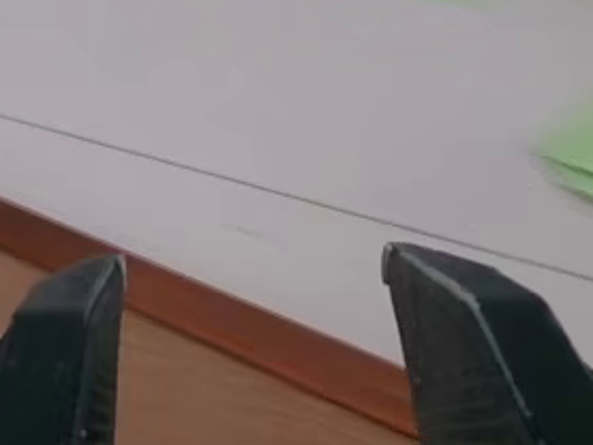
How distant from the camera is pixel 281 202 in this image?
0.991 ft

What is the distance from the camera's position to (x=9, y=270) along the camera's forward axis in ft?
0.814

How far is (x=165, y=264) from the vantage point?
0.877ft

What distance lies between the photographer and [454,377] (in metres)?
0.082

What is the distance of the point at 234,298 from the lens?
0.249 m

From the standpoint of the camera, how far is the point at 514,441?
6.9 centimetres

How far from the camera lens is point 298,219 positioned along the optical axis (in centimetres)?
29.5

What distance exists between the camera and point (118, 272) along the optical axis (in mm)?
93
